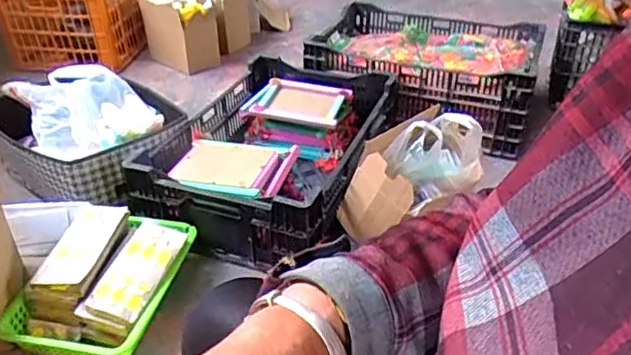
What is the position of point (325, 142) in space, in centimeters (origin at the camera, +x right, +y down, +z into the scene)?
(2.6, -8.7, 139.3)

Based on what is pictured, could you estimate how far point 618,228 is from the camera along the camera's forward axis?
0.710 ft

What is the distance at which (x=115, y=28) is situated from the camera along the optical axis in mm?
1945

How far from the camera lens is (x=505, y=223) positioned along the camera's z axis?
25.9 centimetres

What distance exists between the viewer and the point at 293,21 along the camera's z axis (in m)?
2.34

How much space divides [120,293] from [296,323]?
0.73m

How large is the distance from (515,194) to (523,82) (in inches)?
46.26

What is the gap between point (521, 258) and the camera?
0.25m

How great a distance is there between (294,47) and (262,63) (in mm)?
721

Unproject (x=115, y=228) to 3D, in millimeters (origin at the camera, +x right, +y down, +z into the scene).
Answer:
(-372, 94, 1027)

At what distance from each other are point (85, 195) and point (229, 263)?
34.1 cm

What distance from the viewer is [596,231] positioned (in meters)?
0.22

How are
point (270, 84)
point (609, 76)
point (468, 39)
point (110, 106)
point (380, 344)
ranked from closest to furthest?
point (609, 76), point (380, 344), point (110, 106), point (270, 84), point (468, 39)

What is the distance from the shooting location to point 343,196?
114.3 centimetres

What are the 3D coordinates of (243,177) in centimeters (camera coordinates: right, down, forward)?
(-15.4, -0.1, 119.3)

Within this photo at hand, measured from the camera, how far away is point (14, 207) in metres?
1.16

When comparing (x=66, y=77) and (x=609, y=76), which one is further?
(x=66, y=77)

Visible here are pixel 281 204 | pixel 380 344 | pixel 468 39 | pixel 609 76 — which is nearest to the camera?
pixel 609 76

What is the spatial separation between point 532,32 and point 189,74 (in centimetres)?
109.7

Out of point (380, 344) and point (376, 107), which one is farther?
point (376, 107)

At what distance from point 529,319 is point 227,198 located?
2.797 feet

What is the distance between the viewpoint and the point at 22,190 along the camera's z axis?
4.645 ft

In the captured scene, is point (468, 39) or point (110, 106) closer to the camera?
point (110, 106)
